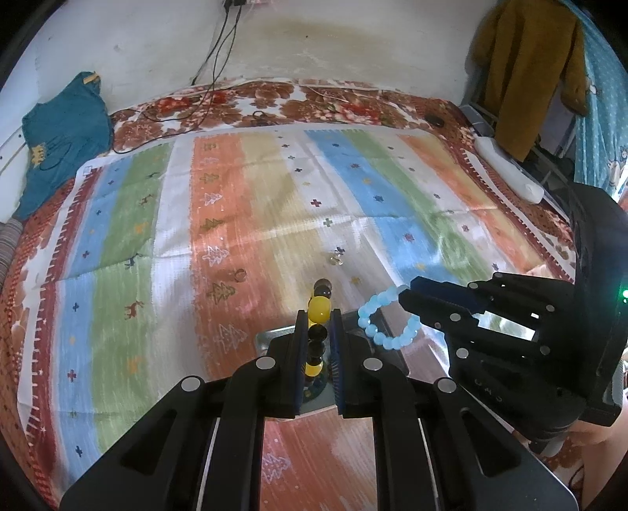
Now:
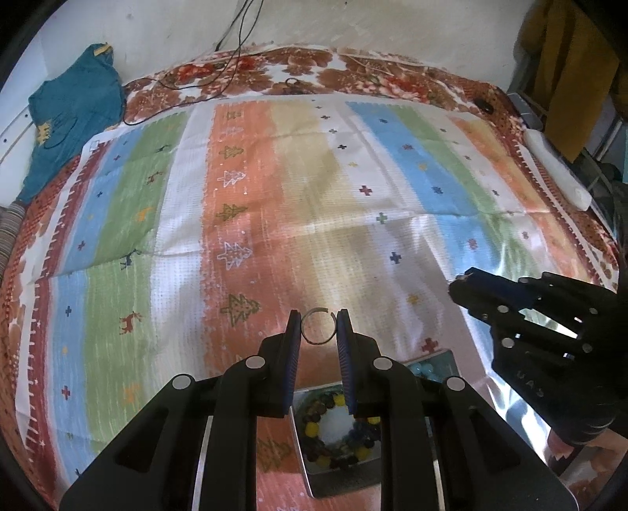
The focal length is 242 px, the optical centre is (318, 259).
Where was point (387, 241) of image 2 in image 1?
[333, 239]
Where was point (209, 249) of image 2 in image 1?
[196, 251]
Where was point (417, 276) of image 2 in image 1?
[357, 264]
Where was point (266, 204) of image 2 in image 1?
[239, 217]
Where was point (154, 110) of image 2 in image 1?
[140, 141]
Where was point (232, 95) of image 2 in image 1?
[208, 128]
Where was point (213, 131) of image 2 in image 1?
[194, 160]
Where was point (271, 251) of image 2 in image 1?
[243, 251]
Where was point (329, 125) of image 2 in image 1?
[289, 152]
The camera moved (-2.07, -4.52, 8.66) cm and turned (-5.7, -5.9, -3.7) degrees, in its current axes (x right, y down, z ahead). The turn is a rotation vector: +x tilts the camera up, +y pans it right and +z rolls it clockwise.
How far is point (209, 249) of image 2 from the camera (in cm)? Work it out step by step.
Match in image 1: (196, 251)
Lens distortion: too large to triangulate
Depth ≈ 26.7 cm
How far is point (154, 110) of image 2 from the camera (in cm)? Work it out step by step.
Match in image 1: (140, 141)
Lens distortion: too large to triangulate
Depth ≈ 44.2 cm
